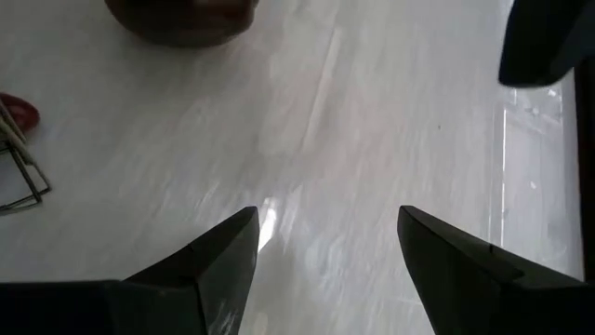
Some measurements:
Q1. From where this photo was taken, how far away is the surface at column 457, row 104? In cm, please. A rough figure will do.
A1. Depth: 26 cm.

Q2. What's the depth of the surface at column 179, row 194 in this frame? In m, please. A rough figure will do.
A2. Looks like 0.16 m.

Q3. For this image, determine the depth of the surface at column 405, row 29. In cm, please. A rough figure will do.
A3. It's about 26 cm away.

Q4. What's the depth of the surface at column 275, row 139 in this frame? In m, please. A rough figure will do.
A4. It's about 0.19 m away.

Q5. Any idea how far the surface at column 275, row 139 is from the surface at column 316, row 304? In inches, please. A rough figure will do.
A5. My estimate is 4 in.

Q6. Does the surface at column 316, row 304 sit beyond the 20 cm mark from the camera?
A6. no

